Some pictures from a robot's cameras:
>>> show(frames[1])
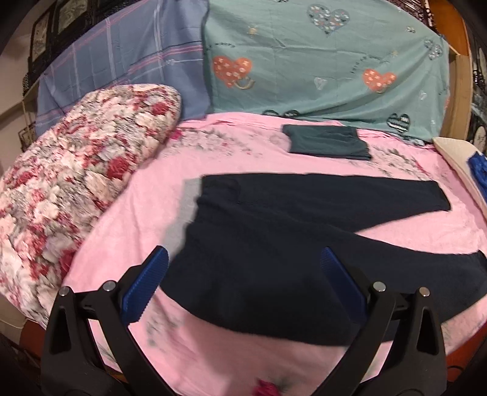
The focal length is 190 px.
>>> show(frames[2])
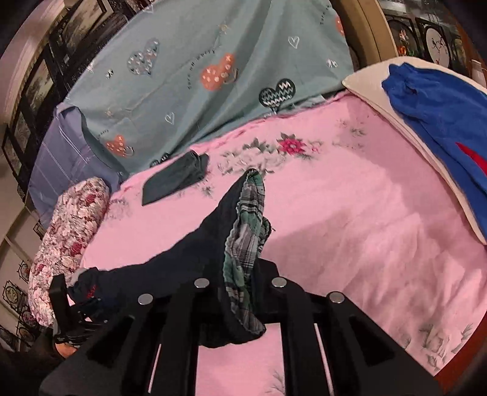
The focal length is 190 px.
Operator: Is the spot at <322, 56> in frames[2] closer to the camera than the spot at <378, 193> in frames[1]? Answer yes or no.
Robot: no
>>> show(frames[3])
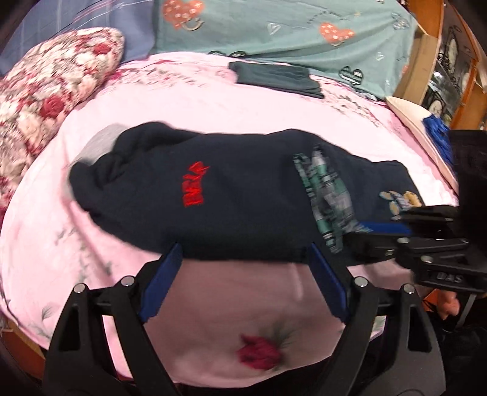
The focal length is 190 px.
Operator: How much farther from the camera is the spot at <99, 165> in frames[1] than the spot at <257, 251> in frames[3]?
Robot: 18.6 cm
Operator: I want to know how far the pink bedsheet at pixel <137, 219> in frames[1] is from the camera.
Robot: approximately 31.3 cm
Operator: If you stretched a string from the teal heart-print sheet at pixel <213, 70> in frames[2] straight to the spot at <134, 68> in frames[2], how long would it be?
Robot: approximately 33.5 cm
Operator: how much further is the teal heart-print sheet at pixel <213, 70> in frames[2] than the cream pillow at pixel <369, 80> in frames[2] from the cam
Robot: approximately 17.3 cm
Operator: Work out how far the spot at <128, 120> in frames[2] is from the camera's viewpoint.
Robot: approximately 66.5 cm
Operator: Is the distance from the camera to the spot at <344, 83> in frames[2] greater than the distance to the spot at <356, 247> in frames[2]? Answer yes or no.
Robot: yes
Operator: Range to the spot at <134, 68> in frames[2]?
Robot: approximately 51.7 cm
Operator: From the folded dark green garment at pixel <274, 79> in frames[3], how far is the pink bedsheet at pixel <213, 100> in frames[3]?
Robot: approximately 22.2 cm
